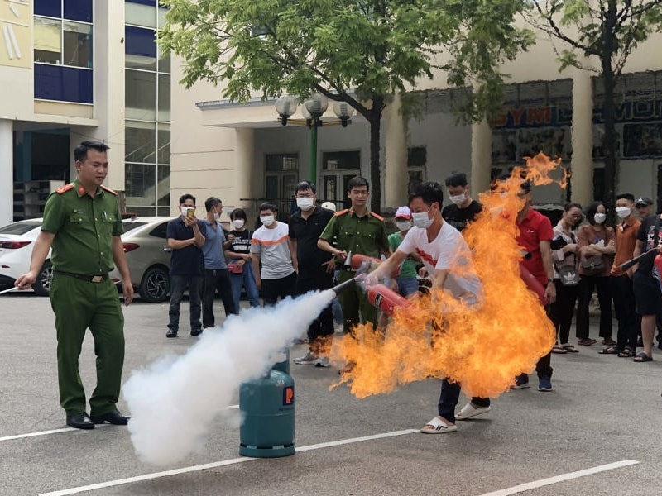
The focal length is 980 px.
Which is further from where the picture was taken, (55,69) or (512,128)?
(55,69)

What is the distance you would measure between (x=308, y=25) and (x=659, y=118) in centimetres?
1003

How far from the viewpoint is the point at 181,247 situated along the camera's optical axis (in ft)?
45.2

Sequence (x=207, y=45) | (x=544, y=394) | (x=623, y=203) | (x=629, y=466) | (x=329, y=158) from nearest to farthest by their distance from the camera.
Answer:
(x=629, y=466), (x=544, y=394), (x=623, y=203), (x=207, y=45), (x=329, y=158)

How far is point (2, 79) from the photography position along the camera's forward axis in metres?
32.8

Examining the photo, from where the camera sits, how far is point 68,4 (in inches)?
1392

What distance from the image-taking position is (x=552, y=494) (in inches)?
226

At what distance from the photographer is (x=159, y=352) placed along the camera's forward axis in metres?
12.1

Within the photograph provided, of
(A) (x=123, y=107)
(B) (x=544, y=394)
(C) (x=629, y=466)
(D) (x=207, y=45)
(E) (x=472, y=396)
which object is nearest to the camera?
(C) (x=629, y=466)

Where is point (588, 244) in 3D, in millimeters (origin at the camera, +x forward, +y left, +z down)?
(13512, -3575, -52)

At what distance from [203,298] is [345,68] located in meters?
5.98

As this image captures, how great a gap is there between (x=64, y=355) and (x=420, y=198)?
3.00 meters

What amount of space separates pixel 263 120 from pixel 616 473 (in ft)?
72.6

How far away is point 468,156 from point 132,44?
16.4 metres

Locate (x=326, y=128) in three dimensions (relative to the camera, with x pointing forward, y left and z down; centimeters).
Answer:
(2947, 14, -360)

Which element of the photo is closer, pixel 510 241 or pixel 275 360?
pixel 275 360

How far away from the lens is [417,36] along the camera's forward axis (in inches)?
716

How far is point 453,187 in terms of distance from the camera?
29.0 ft

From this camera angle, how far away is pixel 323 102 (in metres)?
21.3

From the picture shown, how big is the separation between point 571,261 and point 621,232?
80cm

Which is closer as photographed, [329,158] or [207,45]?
[207,45]

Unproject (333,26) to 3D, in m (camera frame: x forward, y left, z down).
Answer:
(17.88, -0.05, -4.06)

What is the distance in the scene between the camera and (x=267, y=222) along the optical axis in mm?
12411
